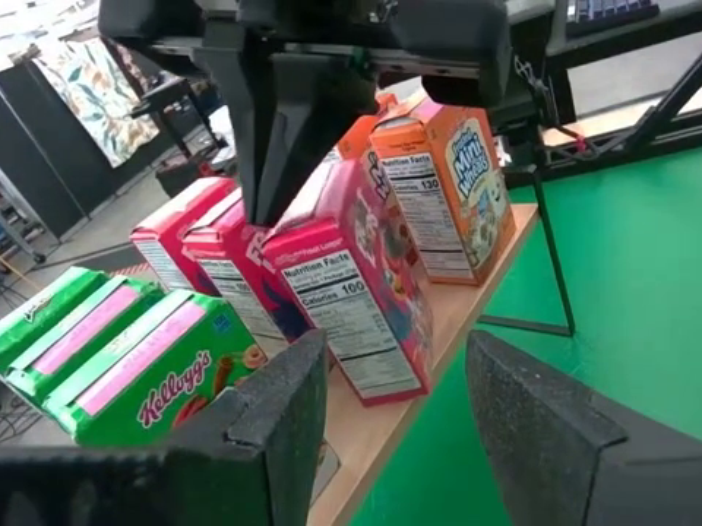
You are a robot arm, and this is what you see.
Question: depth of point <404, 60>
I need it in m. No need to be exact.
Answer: 0.20 m.

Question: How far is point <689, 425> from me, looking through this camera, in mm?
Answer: 334 mm.

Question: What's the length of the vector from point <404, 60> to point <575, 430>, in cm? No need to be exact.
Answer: 17 cm.

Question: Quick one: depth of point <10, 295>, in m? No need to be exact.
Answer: 3.64 m.

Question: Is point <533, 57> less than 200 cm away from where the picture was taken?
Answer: Yes.

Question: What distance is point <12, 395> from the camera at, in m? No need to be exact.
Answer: 2.60 m.

